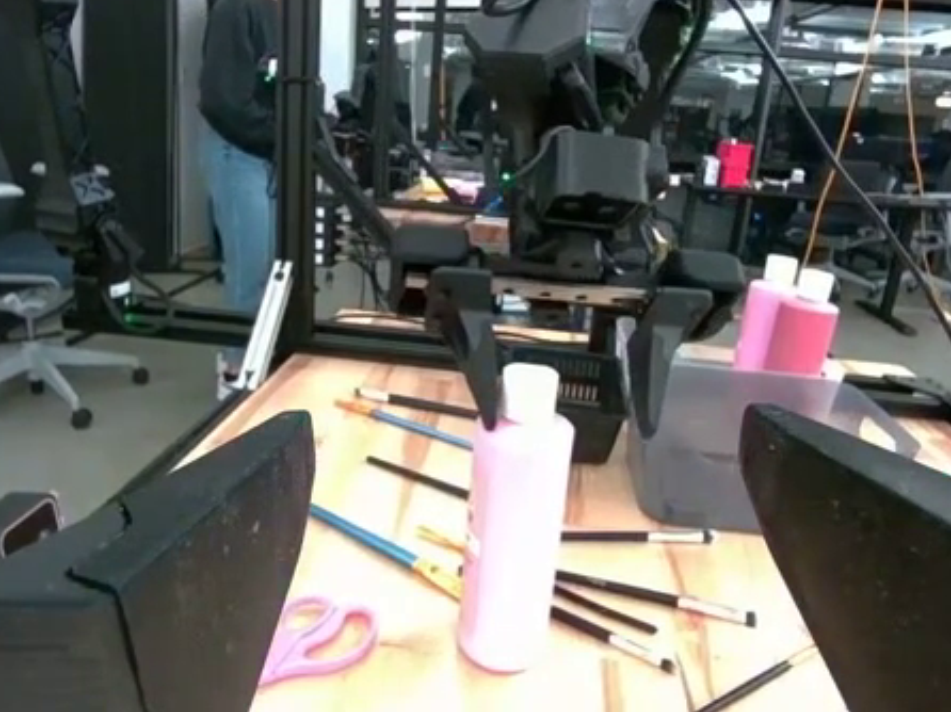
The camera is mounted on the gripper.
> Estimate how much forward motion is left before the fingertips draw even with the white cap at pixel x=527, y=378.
20.9 centimetres.
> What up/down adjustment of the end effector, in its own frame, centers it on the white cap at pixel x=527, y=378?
8.2 centimetres down.
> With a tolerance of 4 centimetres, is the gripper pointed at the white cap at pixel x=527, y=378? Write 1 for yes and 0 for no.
0
